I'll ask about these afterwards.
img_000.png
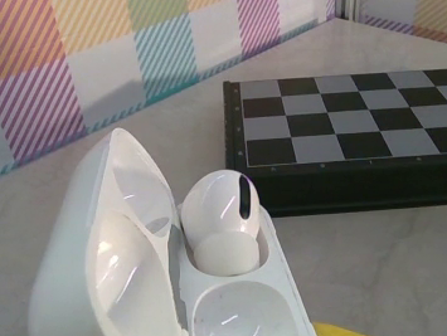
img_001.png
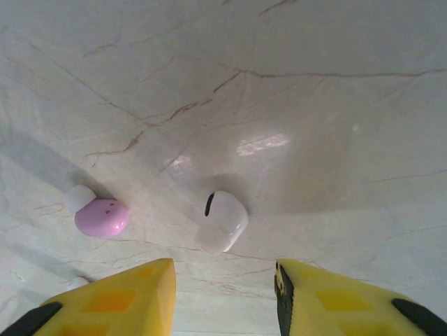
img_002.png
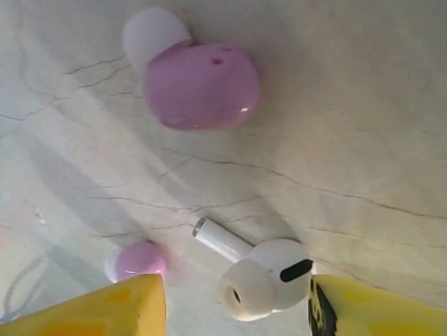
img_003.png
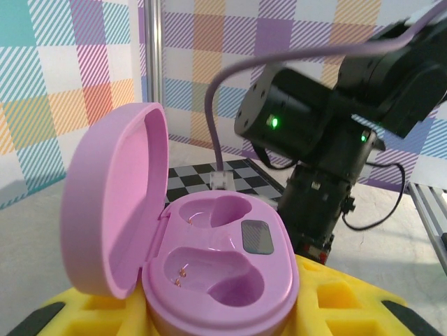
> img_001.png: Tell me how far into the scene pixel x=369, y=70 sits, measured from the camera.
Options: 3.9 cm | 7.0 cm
7.0 cm
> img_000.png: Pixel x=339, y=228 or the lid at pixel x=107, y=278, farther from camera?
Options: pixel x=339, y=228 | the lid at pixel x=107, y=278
pixel x=339, y=228
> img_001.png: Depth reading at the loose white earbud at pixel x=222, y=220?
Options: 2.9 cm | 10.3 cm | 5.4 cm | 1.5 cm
10.3 cm
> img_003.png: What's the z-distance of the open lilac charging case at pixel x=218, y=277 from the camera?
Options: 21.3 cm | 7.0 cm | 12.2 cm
7.0 cm
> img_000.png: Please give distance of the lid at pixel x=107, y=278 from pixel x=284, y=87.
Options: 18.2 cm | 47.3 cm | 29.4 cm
47.3 cm
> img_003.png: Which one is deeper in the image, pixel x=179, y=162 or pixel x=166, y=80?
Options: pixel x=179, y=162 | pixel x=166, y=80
pixel x=166, y=80
